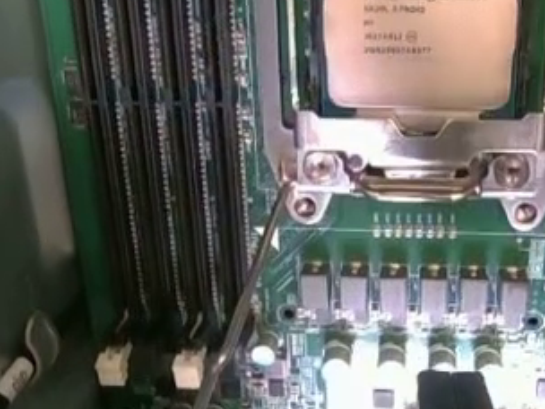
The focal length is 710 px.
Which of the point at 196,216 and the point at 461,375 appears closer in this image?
the point at 461,375

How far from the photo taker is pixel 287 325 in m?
0.20

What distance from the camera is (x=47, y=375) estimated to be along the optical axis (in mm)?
194

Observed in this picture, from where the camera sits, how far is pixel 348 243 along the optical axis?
0.18 metres

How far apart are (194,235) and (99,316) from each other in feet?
0.13

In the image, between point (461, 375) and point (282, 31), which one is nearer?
point (461, 375)

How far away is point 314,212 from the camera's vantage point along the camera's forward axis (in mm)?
181

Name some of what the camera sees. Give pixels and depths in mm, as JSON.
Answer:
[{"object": "cpu cover", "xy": [268, 24], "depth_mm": 165}]

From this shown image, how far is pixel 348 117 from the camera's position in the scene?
0.541 feet

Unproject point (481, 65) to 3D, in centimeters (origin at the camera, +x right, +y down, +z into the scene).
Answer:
(4.7, -3.1, 15.2)

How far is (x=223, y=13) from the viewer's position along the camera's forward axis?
164 millimetres

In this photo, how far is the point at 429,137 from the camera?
0.529 ft

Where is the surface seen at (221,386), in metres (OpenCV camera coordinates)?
(-0.014, 0.052, 0.208)

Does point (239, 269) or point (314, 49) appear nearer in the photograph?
point (314, 49)

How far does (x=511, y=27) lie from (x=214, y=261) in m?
0.10

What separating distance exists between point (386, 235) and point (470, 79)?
0.05 meters

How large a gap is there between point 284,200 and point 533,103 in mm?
64

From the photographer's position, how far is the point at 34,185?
19.0 centimetres
